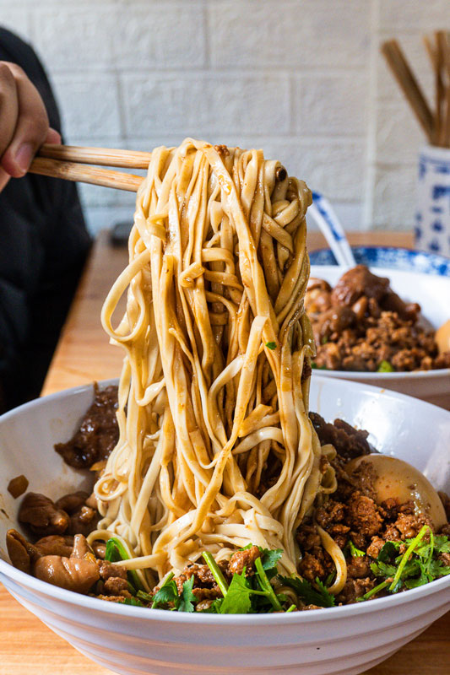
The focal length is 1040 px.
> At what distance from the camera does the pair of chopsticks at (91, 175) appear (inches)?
17.8 inches.
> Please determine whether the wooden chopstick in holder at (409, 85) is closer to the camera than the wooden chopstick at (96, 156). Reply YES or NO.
NO.
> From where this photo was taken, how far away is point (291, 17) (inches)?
40.8 inches.
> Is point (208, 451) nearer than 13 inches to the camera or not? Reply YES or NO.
NO.
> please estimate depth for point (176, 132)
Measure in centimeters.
110.5 centimeters.
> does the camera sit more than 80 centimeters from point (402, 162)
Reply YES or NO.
YES.
